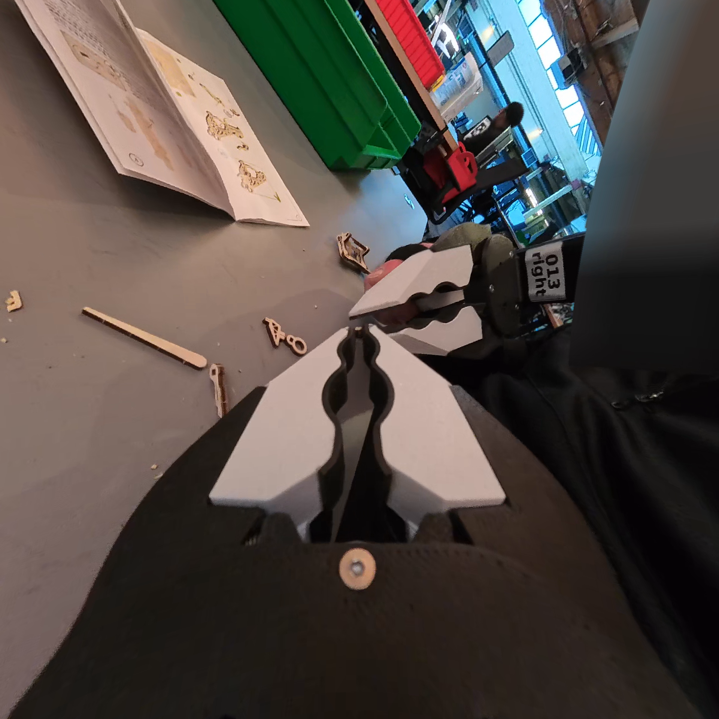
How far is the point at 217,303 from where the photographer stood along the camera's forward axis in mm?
185

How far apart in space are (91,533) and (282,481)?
0.09m

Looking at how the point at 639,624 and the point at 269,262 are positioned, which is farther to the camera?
the point at 269,262

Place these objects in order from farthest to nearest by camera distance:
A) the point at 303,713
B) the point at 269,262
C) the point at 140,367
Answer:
1. the point at 269,262
2. the point at 140,367
3. the point at 303,713

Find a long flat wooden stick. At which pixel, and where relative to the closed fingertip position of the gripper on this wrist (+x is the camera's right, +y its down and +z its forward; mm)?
(143, 338), offset (-101, 6, -10)

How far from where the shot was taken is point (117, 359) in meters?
0.13

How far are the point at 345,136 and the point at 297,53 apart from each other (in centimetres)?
9.7

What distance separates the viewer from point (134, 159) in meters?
0.15

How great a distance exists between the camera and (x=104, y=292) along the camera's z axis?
14.1cm

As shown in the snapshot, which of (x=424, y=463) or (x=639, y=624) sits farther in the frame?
(x=639, y=624)

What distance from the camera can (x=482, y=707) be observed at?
0.120ft

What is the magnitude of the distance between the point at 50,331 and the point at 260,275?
0.12 metres

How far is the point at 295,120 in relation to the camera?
38.5cm

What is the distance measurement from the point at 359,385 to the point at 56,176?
0.703 ft

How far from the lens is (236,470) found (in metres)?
0.07

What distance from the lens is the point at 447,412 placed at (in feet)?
0.28

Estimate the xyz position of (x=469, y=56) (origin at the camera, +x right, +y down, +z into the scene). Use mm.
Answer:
(491, -1350, 1343)

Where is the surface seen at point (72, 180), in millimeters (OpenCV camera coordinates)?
(-144, -90, 151)
